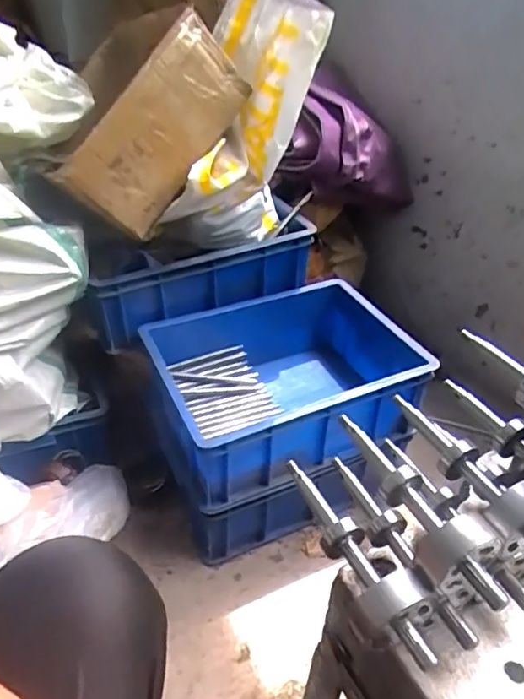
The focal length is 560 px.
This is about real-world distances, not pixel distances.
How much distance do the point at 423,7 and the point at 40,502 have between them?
1075 mm

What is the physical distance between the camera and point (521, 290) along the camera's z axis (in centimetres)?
115.0

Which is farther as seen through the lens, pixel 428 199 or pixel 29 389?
pixel 428 199

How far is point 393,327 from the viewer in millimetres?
993

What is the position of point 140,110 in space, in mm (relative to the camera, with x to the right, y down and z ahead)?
(-156, -308, 724)

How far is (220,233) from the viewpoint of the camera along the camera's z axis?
958 mm

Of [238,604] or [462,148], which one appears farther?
[462,148]

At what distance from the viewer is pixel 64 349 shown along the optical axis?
104.2 centimetres

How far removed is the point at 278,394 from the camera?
3.357ft

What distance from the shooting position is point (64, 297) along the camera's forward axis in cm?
83.8

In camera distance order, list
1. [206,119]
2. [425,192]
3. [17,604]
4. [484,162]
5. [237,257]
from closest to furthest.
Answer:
[17,604] < [206,119] < [237,257] < [484,162] < [425,192]

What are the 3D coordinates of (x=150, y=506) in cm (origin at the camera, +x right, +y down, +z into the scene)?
(-18.8, 26.5, 95.6)

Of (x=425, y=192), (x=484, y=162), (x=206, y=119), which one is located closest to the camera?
(x=206, y=119)

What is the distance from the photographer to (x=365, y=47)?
120.7cm

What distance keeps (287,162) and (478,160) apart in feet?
1.299

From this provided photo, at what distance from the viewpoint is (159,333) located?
37.19 inches

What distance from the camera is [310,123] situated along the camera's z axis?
3.317 feet

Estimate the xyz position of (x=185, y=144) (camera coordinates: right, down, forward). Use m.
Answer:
(-0.111, -0.296, 0.814)

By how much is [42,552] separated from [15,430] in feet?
1.690

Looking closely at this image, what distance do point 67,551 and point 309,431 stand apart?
461 mm

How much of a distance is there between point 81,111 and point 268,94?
0.295 metres

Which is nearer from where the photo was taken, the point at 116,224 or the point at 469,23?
the point at 116,224

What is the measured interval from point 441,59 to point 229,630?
41.72 inches
